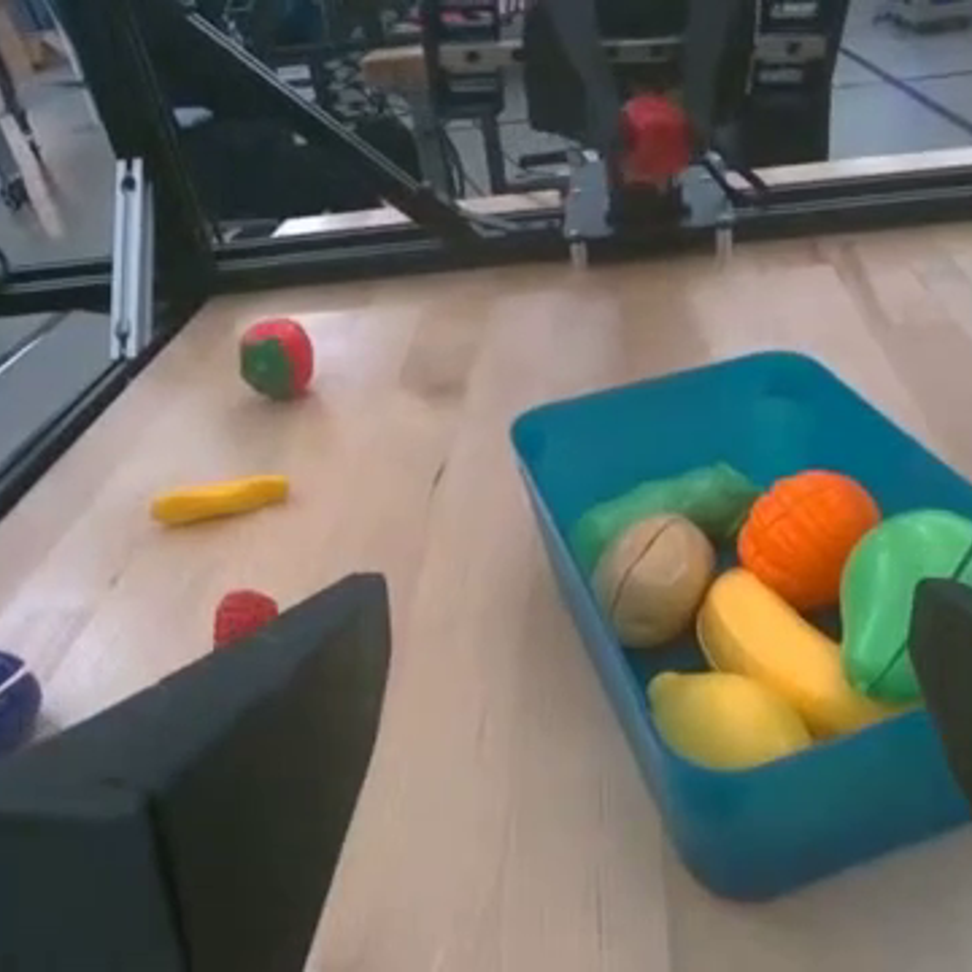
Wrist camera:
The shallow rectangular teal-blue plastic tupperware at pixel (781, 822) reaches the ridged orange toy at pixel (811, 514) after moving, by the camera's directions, 3 cm right, 7 cm up and 9 cm forward.
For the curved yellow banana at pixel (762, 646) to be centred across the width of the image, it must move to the left.
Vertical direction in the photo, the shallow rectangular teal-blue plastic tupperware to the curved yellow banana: up.
